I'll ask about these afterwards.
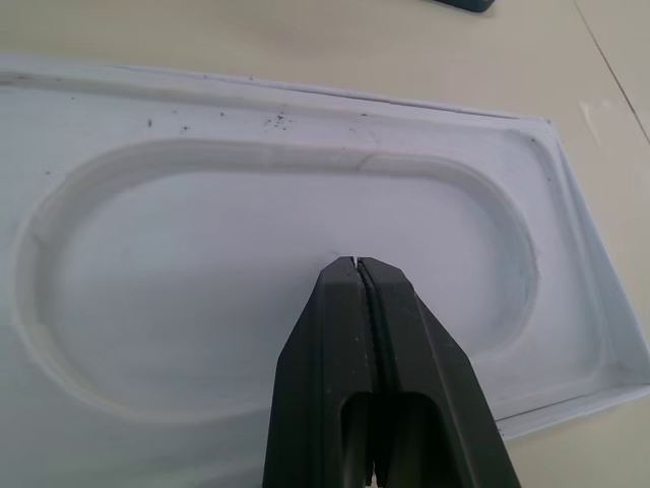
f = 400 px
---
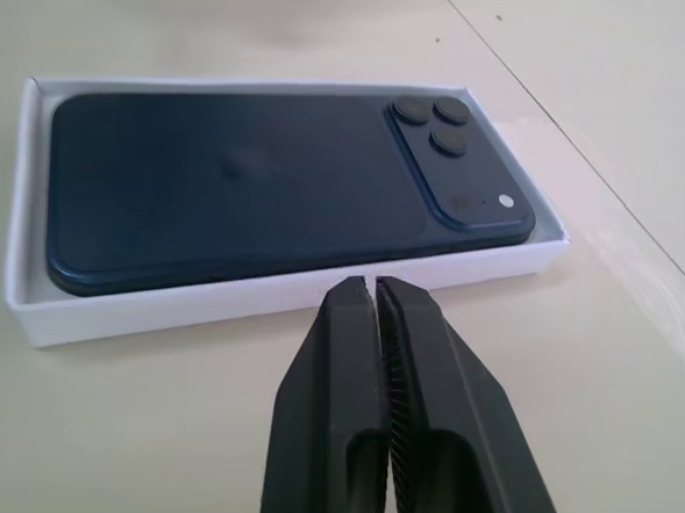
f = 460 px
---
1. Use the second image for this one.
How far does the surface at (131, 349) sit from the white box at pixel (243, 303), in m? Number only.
0.033
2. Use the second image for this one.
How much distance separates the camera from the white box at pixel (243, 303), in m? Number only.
0.135
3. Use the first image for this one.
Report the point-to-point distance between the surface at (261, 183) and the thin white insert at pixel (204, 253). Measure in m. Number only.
0.024
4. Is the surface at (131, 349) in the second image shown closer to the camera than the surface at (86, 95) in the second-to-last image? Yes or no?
no
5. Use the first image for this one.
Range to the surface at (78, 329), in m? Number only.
0.080
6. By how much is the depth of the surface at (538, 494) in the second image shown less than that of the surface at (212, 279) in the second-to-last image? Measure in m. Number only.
0.038
